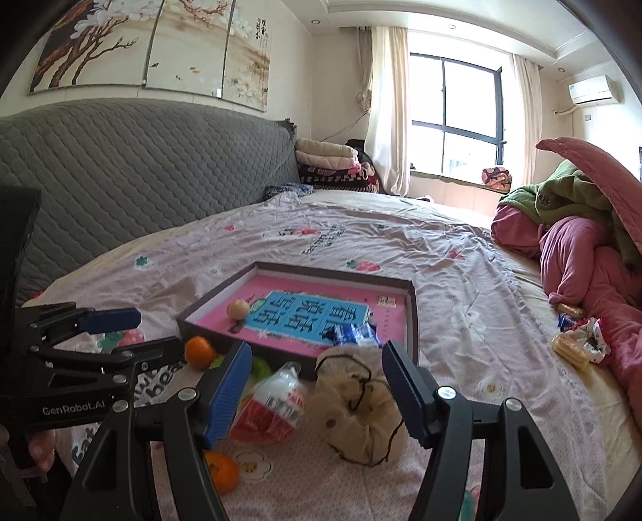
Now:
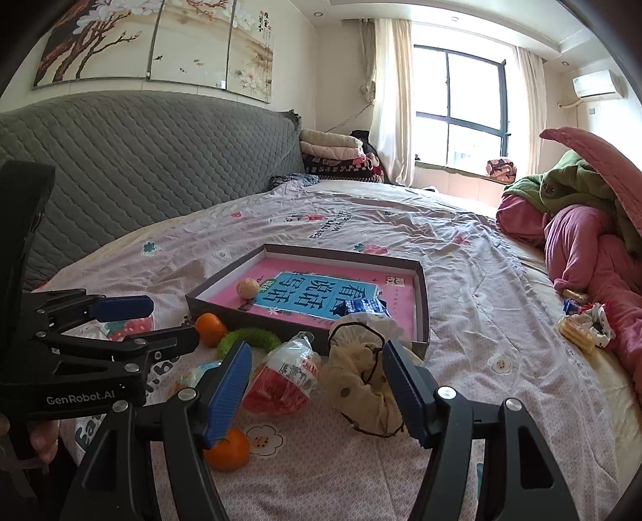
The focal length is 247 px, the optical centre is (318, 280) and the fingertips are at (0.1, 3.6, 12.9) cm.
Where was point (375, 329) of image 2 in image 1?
[362, 360]
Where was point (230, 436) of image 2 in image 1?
[220, 462]
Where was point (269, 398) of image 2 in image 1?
[256, 428]
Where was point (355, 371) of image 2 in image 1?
[341, 402]
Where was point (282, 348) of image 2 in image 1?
[269, 380]
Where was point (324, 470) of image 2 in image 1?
[310, 496]
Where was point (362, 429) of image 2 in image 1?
[347, 458]
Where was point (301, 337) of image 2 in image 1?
[288, 368]
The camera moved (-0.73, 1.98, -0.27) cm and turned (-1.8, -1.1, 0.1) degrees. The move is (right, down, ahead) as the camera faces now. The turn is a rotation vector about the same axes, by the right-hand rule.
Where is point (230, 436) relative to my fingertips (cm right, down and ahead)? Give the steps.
Match in image 1: (220, 462)
Lens distortion: too large to triangulate
Depth ≈ 14.5 cm
Right of the camera ≈ -6.4 cm
Down from the camera ≈ 11.4 cm
Offset = (right, down, depth) - fingertips = (-6.4, 11.4, 14.5) - (0.1, 3.6, 12.9) = (-6.5, 7.8, 1.6) cm
Would closing now pinch that exact spot? no
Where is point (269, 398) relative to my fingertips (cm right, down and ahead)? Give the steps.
Match in image 1: (256, 428)
Lens distortion: too large to triangulate
Depth ≈ 15.8 cm
Right of the camera ≈ -3.5 cm
Down from the camera ≈ 8.3 cm
Offset = (right, down, depth) - fingertips = (-3.5, 8.3, 15.8) - (0.1, 3.6, 12.9) = (-3.6, 4.7, 2.9) cm
Would closing now pinch that exact spot? no
